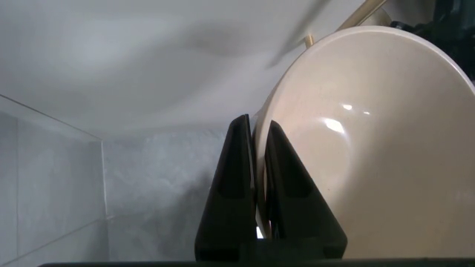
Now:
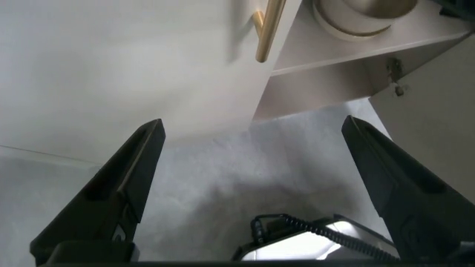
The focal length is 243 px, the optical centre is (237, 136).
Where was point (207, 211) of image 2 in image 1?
[196, 194]
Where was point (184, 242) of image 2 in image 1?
[172, 222]
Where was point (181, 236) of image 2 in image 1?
[169, 216]
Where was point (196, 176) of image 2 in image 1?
[188, 162]
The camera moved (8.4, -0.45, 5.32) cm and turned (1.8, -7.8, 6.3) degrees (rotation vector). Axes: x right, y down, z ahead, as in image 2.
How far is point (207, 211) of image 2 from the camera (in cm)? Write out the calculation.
Match in image 1: (196, 194)
Lens distortion: small
Without the rotation = (196, 194) rotated by (-1.8, 7.8, -6.3) degrees = (236, 204)
Shift in x = 236 − 207 = 29 px
Pixels from centre = 236 − 237 = -1 px
Depth = (focal length × move right − pixels from centre × move ahead) / shift = (243 × 8.4 − (-1) × 5.32) / 29 = (2041.2 − (-5.32)) / 29 = 2046.52 / 29 = 70.6 cm
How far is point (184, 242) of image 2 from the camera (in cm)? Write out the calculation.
Match in image 1: (172, 222)
Lens distortion: small
Without the rotation = (172, 222) rotated by (-1.8, 7.8, -6.3) degrees = (216, 233)
Shift in x = 216 − 184 = 32 px
Pixels from centre = 216 − 237 = -21 px
Depth = (focal length × move right − pixels from centre × move ahead) / shift = (243 × 8.4 − (-21) × 5.32) / 32 = (2041.2 − (-111.72)) / 32 = 2152.92 / 32 = 67.3 cm
